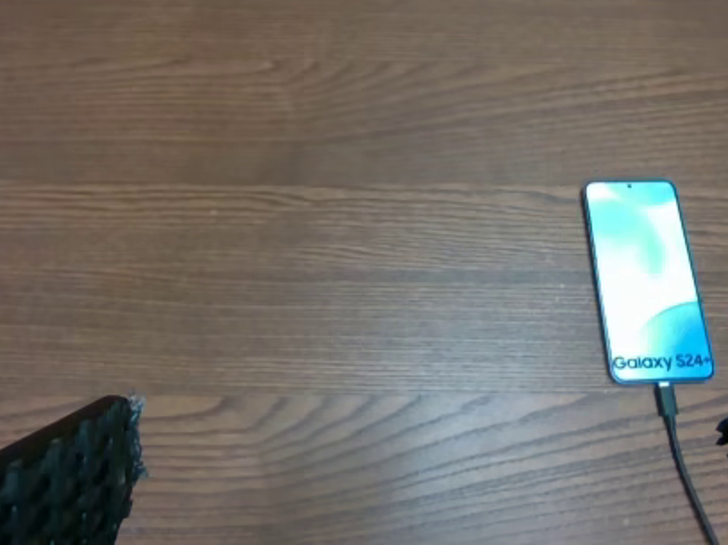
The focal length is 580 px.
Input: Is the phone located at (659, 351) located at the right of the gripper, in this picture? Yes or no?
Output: yes
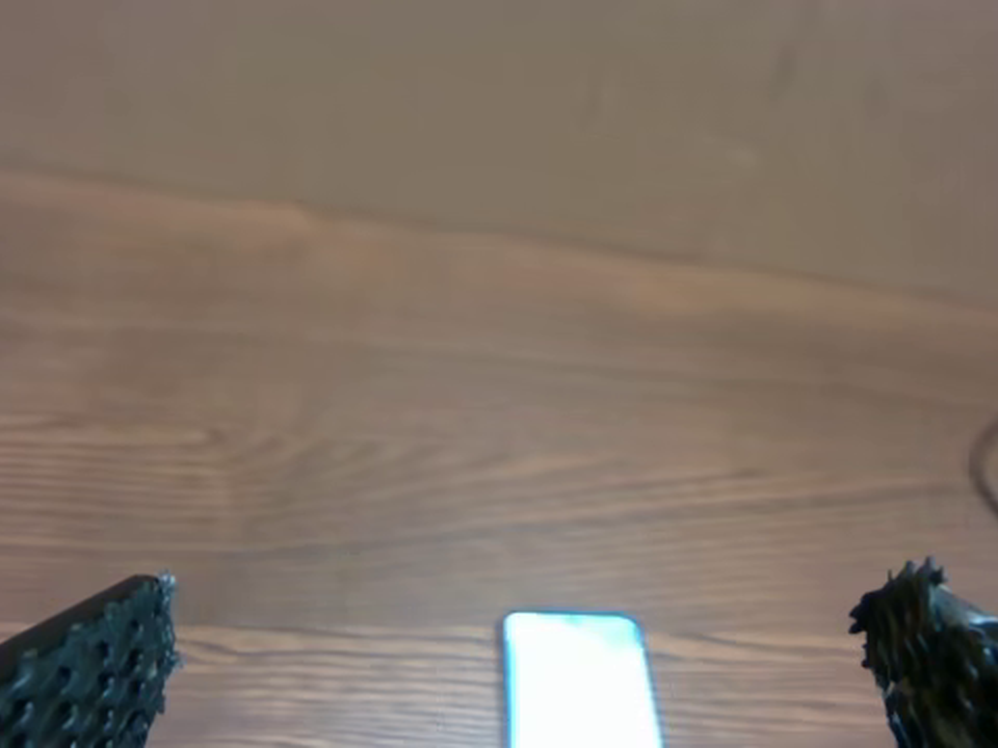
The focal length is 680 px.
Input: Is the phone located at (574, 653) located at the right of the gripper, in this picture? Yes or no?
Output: yes
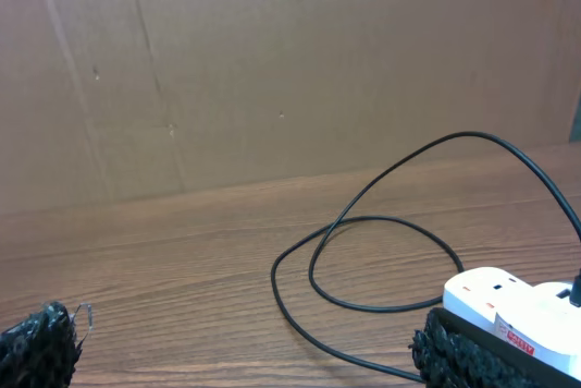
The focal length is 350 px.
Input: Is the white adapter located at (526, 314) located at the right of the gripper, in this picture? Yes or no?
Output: yes
